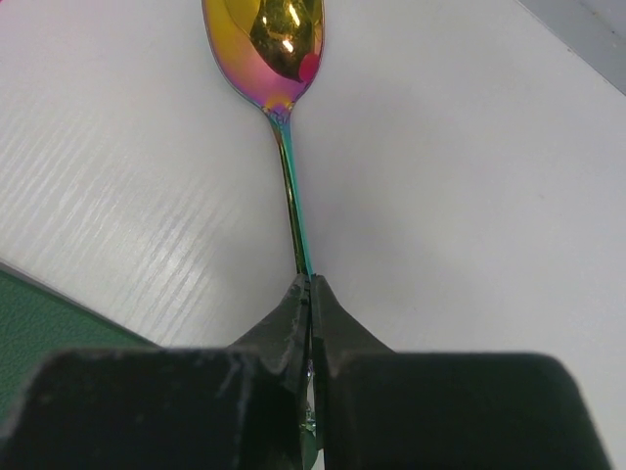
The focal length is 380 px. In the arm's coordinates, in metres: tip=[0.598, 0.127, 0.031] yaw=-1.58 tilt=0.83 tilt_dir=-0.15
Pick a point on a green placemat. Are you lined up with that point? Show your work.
Green placemat: pixel (40, 323)
Where the gripper would land if lowered vertically: (308, 279)
Gap right in the image ≈ -0.101 m
Gap up in the image ≈ -0.014 m
Image right, in the arm's axes = (cos(yaw), sin(yaw)) = (cos(-1.58), sin(-1.58)) = (-0.009, -1.000)
Image up, in the arm's axes = (-sin(yaw), cos(yaw)) = (1.000, -0.009)
Move = gap right × image right + gap up × image up = -0.101 × (-0.009, -1.000) + (-0.014) × (1.000, -0.009) = (-0.013, 0.101) m
New position = tip + move = (0.598, 0.127) + (-0.013, 0.101) = (0.585, 0.228) m
Length of the move = √((-0.013)² + 0.101²) = 0.102 m
Lined up (within 0.02 m)? 0.102 ≥ 0.02, so no
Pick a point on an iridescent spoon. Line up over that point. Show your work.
Iridescent spoon: pixel (266, 41)
Where the gripper would land if lowered vertically: (308, 279)
Gap right in the image ≈ -0.018 m
Gap up in the image ≈ 0.086 m
Image right, in the arm's axes = (cos(yaw), sin(yaw)) = (cos(-1.58), sin(-1.58)) = (-0.009, -1.000)
Image up, in the arm's axes = (-sin(yaw), cos(yaw)) = (1.000, -0.009)
Move = gap right × image right + gap up × image up = -0.018 × (-0.009, -1.000) + 0.086 × (1.000, -0.009) = (0.086, 0.017) m
New position = tip + move = (0.598, 0.127) + (0.086, 0.017) = (0.684, 0.144) m
Length of the move = √(0.086² + 0.017²) = 0.088 m
Already lined up (within 0.02 m)? 0.088 ≥ 0.02, so no
